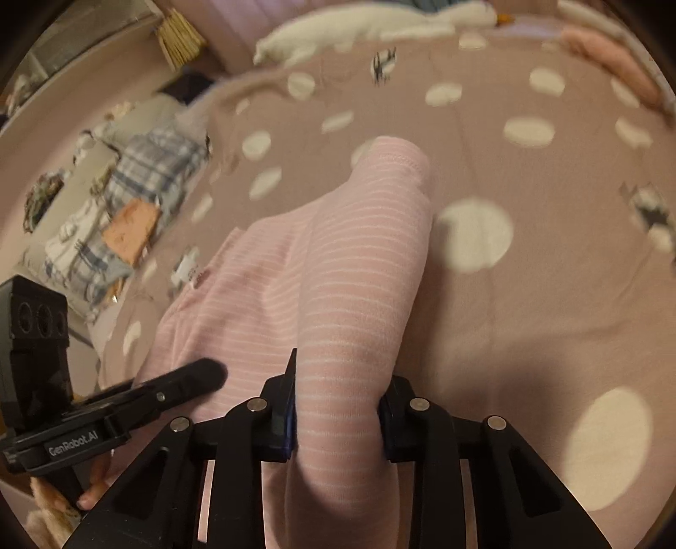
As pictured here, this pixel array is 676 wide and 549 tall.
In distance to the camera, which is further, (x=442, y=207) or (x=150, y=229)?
(x=150, y=229)

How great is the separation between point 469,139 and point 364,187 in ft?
0.750

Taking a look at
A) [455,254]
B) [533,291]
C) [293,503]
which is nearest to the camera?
[293,503]

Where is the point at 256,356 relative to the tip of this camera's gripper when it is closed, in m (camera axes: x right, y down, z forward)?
(-0.044, -0.001, 0.003)

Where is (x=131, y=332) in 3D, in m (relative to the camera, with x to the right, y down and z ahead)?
(-0.380, 0.078, 0.366)

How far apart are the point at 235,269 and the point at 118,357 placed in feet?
1.375

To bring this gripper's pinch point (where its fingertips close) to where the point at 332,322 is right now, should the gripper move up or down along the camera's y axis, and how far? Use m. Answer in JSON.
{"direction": "up", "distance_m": 0.026}

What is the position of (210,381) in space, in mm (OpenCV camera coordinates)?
(-70, 50, 126)

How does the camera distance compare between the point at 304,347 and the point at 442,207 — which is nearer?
the point at 304,347

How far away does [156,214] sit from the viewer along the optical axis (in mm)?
566

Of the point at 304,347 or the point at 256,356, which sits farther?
the point at 256,356

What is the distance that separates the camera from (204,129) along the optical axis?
748mm

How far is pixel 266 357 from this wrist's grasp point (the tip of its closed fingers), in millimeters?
39

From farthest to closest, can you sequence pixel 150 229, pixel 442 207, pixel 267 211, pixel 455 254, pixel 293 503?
1. pixel 150 229
2. pixel 267 211
3. pixel 442 207
4. pixel 455 254
5. pixel 293 503

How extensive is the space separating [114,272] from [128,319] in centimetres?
28.6

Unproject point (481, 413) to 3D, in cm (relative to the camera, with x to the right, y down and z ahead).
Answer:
(7.6, 6.5, 11.2)

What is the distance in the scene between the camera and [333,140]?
37.7 cm

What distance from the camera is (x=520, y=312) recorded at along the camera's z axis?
0.128m

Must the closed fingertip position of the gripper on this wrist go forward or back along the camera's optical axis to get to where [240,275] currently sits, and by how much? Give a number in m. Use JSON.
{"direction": "forward", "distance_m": 0.025}

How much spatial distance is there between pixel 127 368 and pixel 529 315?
19.91 inches

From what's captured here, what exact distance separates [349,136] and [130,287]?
60.4 cm

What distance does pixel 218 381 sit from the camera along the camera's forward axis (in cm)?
12.8

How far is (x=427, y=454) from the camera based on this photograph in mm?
55

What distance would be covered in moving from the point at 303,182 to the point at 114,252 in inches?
25.40

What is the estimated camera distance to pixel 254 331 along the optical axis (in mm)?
139

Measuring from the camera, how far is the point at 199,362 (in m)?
0.125

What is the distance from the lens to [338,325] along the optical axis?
83 mm
